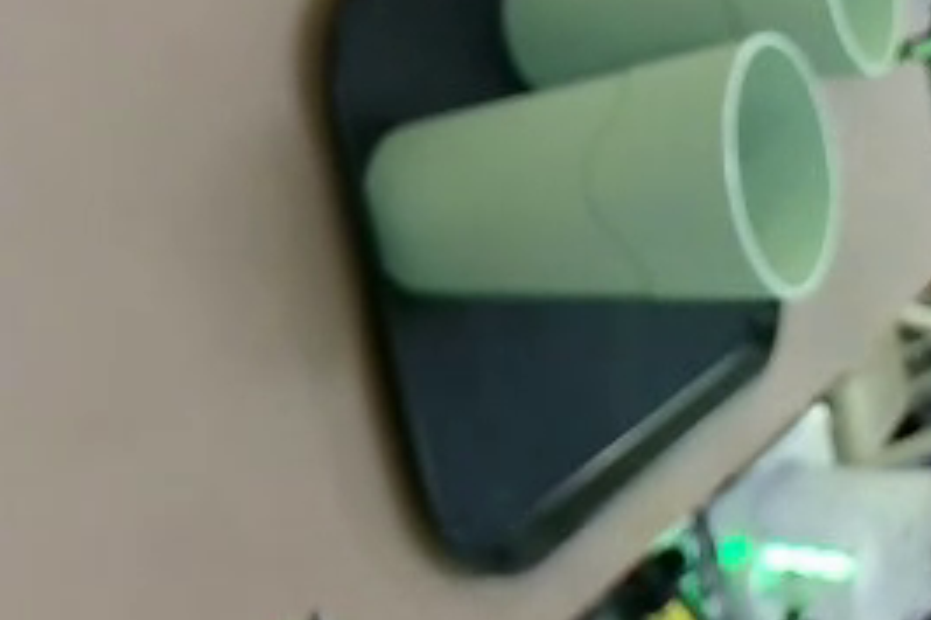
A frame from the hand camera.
Sanity check: how long is the mint-green cup at (666, 180) really? Use centimeters. Round it. -> 17
Is the mint-green cup at (666, 180) small enough across to fit a 14 centimetres opening? Answer yes or no. -> yes
How far back from the lens is the mint-green cup at (666, 180)? Use centimeters. Round it. -> 39
